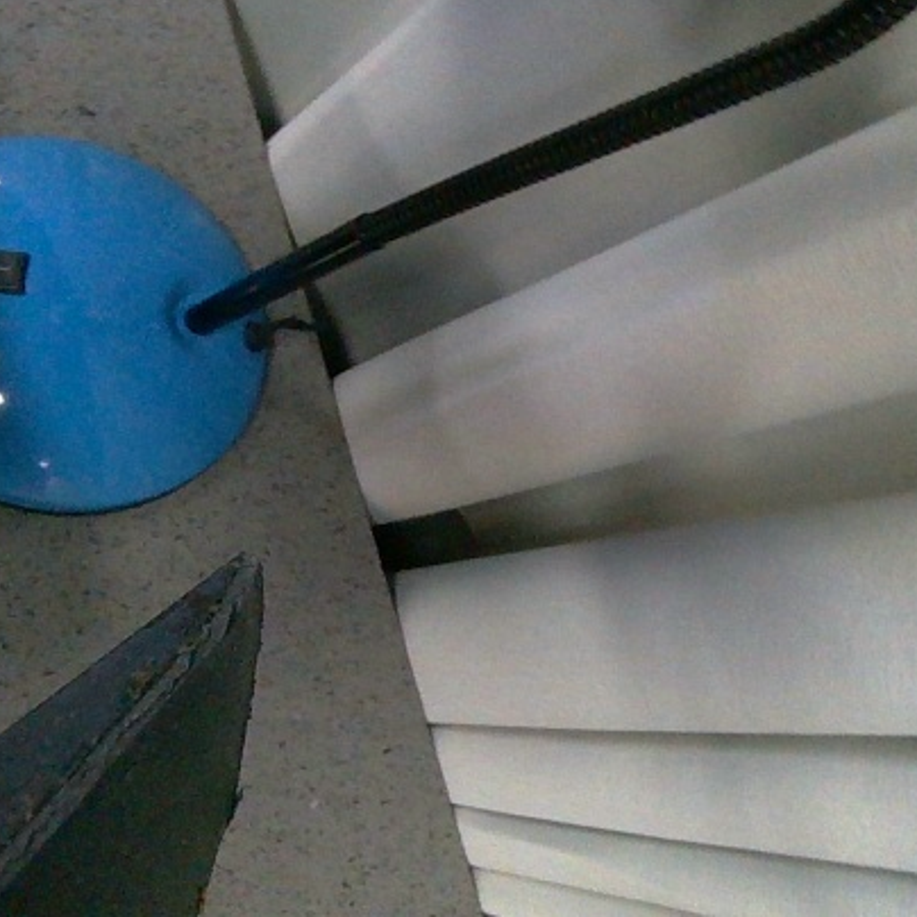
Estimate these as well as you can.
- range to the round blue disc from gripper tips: 27.4 centimetres
